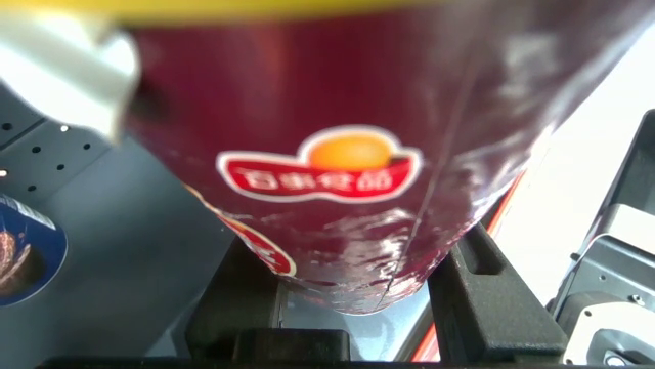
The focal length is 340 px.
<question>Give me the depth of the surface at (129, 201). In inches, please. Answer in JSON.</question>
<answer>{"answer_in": 10.0}</answer>
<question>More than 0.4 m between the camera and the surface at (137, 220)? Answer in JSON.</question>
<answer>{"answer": false}</answer>
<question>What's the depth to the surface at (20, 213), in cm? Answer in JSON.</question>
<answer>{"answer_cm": 21.6}</answer>
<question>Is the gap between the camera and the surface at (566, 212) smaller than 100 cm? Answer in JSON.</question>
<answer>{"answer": true}</answer>
